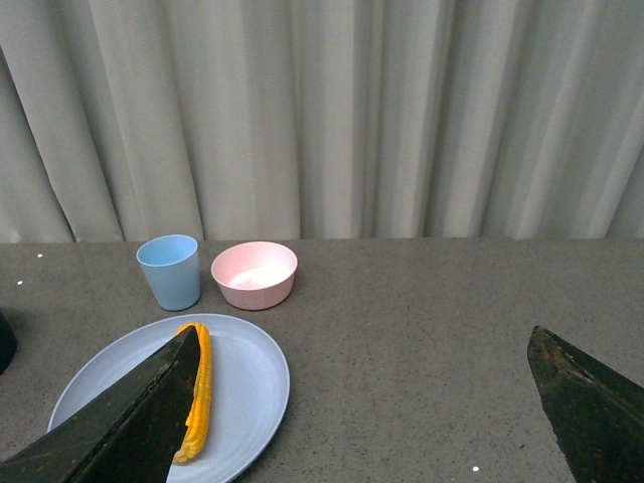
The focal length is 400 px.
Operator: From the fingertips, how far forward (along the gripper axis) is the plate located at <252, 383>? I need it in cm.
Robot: 21.6 centimetres
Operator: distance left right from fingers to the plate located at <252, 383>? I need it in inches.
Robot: left 3.3 inches
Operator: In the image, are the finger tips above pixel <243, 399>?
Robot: yes
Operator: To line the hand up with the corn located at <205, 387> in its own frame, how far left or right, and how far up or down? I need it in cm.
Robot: left 12.4 centimetres, then down 24.8 centimetres
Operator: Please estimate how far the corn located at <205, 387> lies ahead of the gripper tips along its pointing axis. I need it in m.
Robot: 0.194 metres
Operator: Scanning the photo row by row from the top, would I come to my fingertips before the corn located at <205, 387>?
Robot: yes
